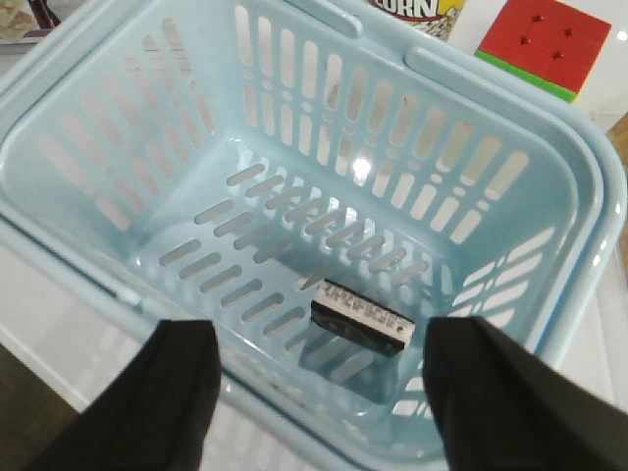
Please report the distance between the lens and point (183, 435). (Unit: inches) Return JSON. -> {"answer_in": 3.2}
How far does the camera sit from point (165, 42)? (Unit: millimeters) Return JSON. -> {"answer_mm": 330}
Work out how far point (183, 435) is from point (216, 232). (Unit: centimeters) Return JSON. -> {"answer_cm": 34.9}
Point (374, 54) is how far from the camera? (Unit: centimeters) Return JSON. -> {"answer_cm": 29.7}
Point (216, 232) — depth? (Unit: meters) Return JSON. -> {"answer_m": 0.424}
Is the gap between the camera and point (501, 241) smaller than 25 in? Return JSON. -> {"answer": true}
